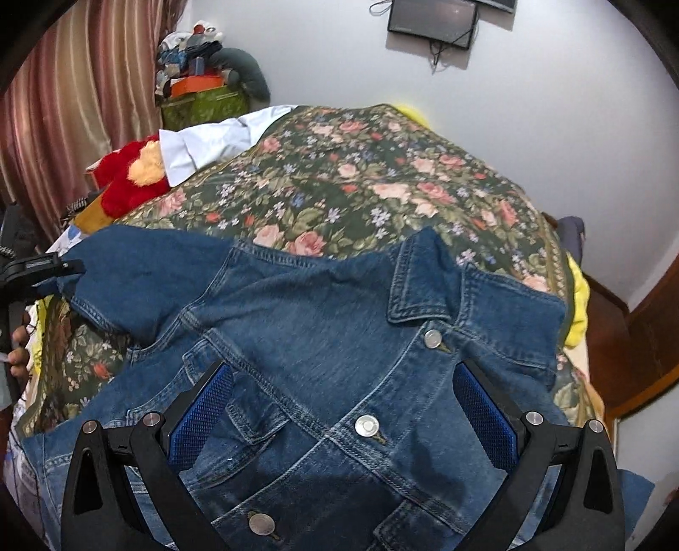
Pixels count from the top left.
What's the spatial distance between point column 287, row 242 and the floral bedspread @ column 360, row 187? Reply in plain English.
Roughly 127 mm in a straight line.
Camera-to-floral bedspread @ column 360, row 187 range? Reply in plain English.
Looks like 343 mm.
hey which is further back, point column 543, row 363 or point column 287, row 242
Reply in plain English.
Point column 287, row 242 is further.
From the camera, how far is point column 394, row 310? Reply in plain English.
Its depth is about 235 mm.
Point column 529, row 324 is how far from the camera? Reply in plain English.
195 mm from the camera.
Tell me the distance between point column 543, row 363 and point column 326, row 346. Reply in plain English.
That's roughly 201 mm.
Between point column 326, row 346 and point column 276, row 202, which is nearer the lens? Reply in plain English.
Point column 326, row 346 is closer to the camera.
